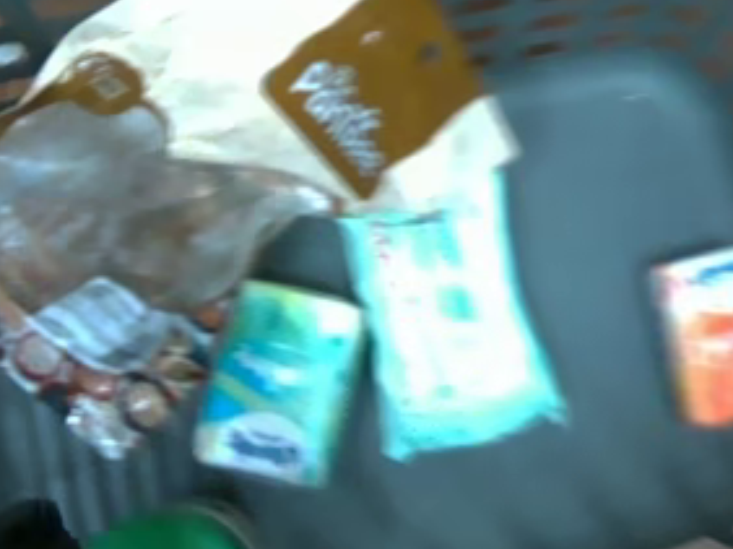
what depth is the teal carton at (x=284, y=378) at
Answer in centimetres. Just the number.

34.0

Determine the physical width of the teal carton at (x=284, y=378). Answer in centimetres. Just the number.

5.4

